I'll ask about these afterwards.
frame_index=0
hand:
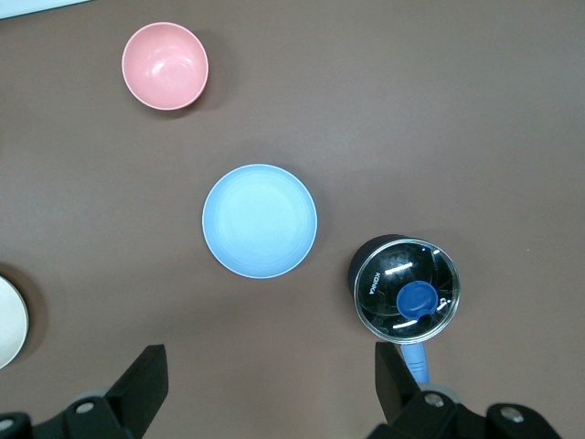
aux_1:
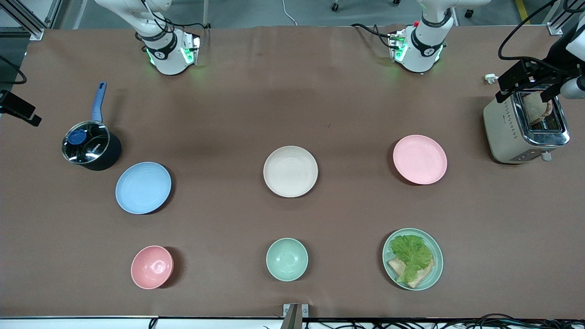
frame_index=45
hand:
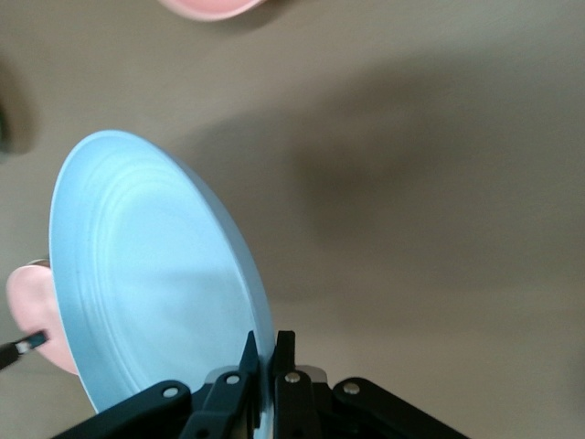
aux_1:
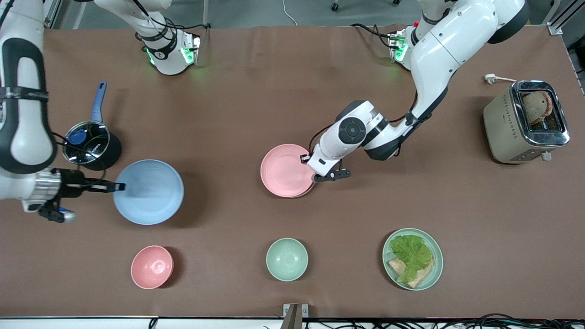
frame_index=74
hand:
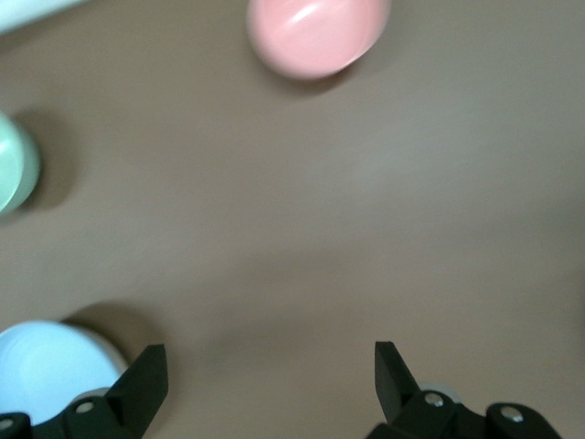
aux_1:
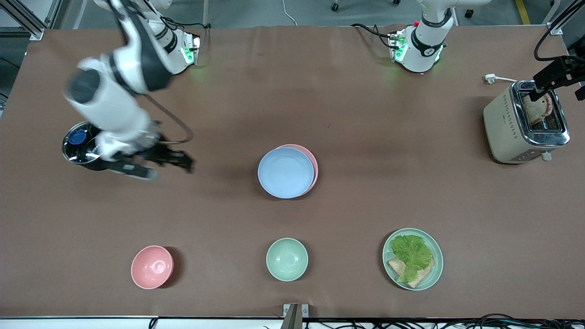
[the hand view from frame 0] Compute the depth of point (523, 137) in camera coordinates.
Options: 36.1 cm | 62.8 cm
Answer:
62.8 cm
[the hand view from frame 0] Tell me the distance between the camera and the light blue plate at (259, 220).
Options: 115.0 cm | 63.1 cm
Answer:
63.1 cm
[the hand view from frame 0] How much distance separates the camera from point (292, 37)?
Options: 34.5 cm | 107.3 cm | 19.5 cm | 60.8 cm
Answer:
60.8 cm
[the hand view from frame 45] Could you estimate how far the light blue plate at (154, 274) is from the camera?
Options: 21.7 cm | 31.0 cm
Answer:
21.7 cm
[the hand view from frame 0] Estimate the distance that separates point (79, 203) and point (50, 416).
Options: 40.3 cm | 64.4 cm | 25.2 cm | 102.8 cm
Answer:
40.3 cm
